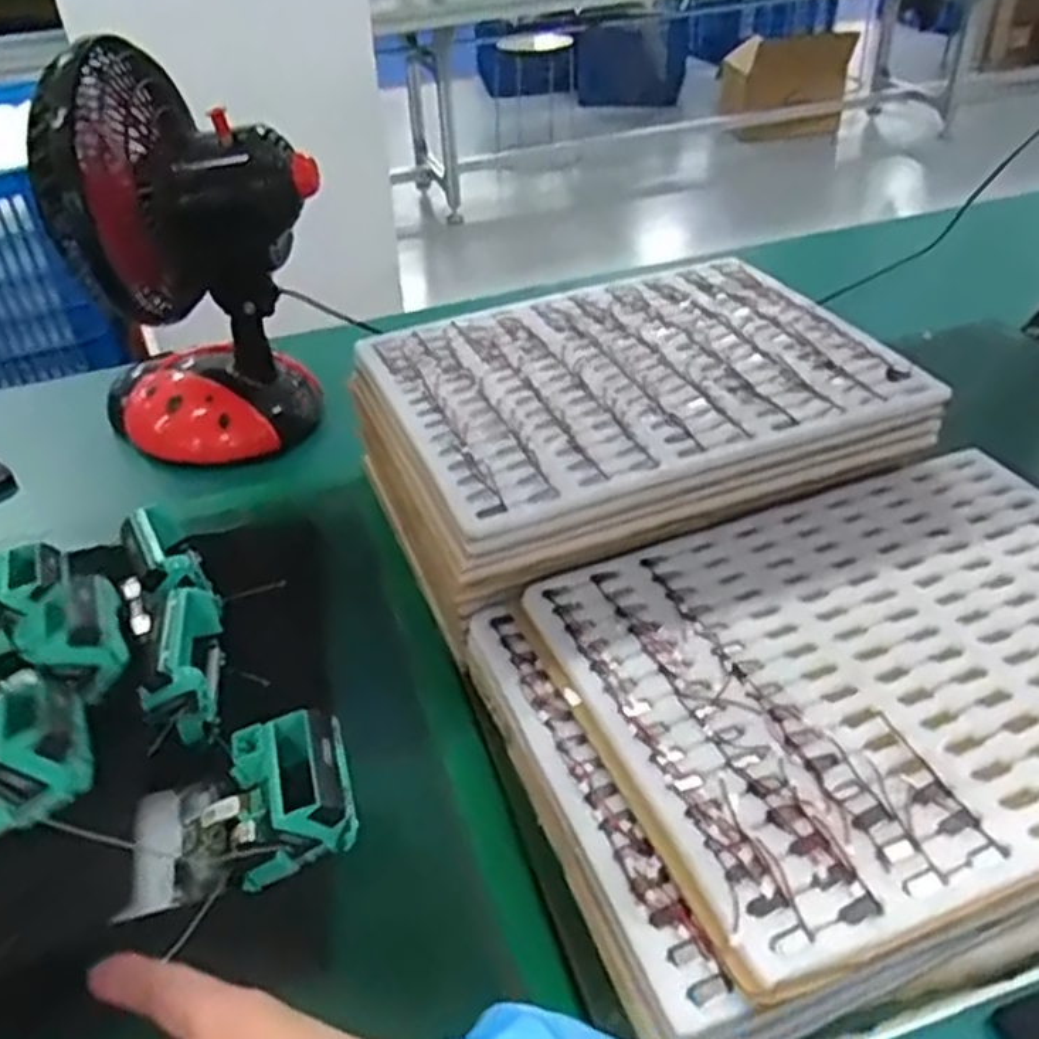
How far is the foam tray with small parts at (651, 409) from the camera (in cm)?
63.5
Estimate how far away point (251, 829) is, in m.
0.452
